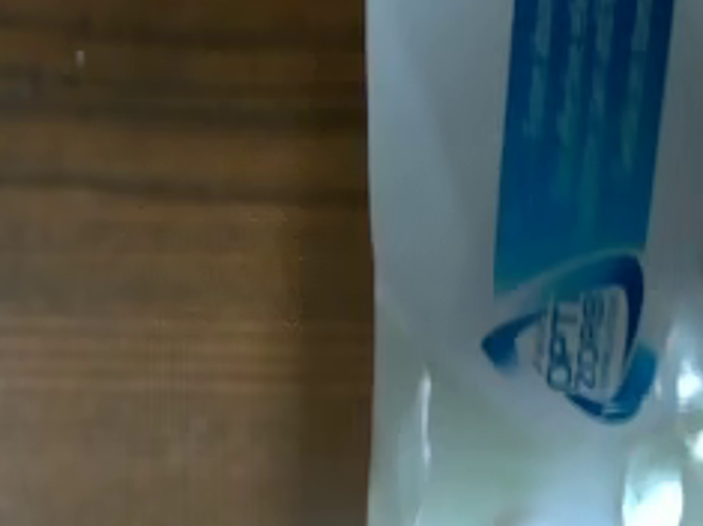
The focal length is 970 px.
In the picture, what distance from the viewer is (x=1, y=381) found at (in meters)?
0.144

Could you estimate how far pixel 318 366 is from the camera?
0.446 feet

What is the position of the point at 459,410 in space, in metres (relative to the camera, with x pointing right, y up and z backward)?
(0.011, -0.015, -0.098)

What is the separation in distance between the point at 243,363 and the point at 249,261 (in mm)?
15

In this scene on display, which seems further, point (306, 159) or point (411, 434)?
point (306, 159)

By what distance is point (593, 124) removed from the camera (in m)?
0.089

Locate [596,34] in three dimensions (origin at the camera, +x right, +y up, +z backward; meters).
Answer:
(0.022, 0.021, -0.087)

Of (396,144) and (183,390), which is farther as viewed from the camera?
(183,390)

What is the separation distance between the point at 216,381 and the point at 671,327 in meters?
0.069

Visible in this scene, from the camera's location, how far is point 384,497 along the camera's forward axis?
10.5 centimetres

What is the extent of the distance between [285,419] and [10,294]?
0.041m

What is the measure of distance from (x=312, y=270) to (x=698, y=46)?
0.205 feet

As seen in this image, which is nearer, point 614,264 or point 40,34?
point 614,264

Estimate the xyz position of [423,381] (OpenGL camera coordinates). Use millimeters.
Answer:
(8, -12, -98)

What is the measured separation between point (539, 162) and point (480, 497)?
1.41 inches

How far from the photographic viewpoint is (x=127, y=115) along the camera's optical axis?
0.428ft

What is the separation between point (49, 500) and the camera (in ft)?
0.488

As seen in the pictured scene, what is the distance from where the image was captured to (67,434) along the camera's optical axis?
0.145 metres

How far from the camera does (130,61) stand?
0.421 feet

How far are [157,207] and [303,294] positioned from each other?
0.88 inches

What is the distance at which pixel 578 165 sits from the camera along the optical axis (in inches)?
3.53
